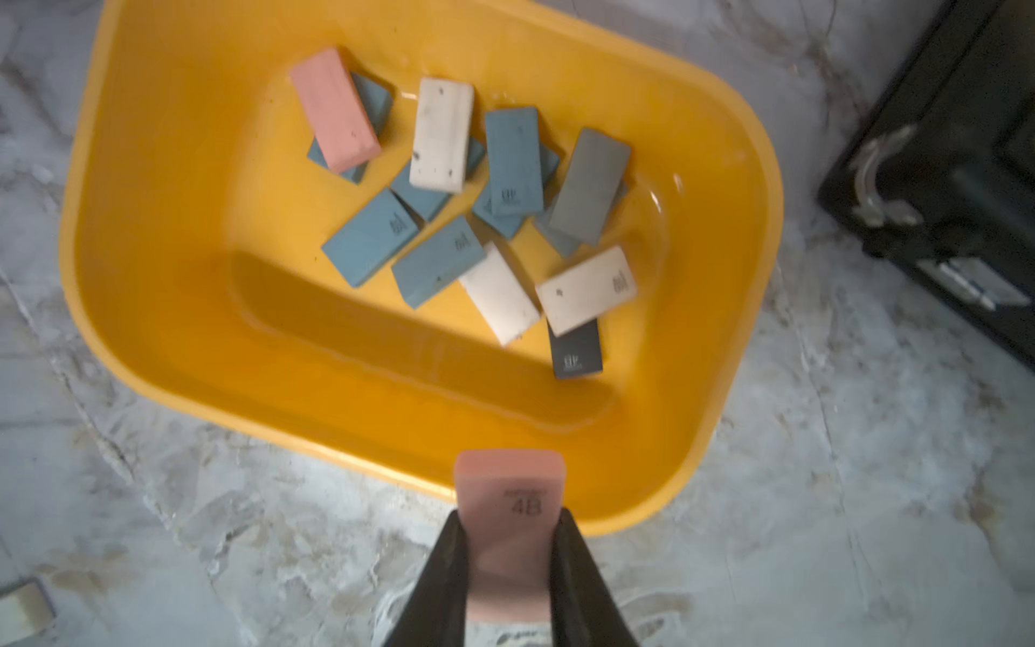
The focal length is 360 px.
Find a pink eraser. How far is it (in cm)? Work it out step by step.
Position in the image: (321, 79)
Edge pixels: (309, 121), (359, 99)
Span in the image = √((359 - 309)² + (121 - 99)²) = 55 px
Actual span ≈ 2.5 cm
Depth = focal length × actual span / span in the image = 360 × 2.5 / 55 = 16.4 cm
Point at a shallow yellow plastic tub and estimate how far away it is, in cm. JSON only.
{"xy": [217, 311], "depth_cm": 17.4}
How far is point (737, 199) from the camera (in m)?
0.142
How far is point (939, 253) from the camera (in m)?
0.158
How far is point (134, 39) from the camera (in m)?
0.127
